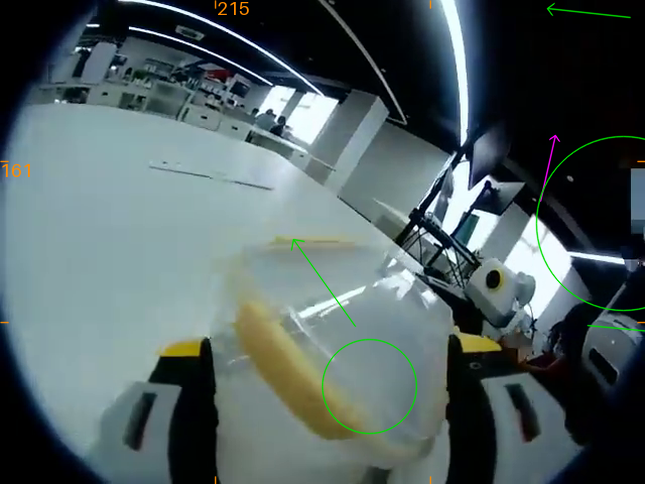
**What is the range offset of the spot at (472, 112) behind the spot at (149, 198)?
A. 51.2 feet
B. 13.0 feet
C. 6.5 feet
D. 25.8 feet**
C. 6.5 feet

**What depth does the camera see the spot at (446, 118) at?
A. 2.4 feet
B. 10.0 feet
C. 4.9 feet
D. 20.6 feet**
B. 10.0 feet

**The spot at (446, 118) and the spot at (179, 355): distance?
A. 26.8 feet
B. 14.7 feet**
B. 14.7 feet

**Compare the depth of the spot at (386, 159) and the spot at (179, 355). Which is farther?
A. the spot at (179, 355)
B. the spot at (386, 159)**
B. the spot at (386, 159)

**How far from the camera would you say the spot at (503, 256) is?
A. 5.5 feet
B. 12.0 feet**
B. 12.0 feet

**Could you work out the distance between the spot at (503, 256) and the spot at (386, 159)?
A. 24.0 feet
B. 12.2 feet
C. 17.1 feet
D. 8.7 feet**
B. 12.2 feet

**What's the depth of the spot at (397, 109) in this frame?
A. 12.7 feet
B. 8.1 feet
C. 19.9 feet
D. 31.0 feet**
A. 12.7 feet

